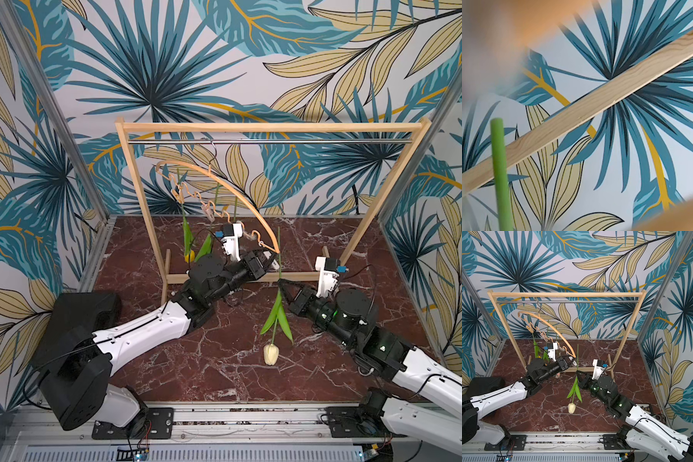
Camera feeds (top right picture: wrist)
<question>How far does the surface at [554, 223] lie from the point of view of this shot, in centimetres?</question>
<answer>64.5 cm</answer>
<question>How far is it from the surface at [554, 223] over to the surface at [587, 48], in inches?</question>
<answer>14.4 in</answer>
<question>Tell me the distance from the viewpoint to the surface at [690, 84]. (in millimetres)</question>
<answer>658 mm</answer>
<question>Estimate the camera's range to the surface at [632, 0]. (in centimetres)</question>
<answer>71.2 cm</answer>
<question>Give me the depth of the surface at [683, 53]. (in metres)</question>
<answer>0.337 m</answer>
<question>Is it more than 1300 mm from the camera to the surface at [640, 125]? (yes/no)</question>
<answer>no</answer>
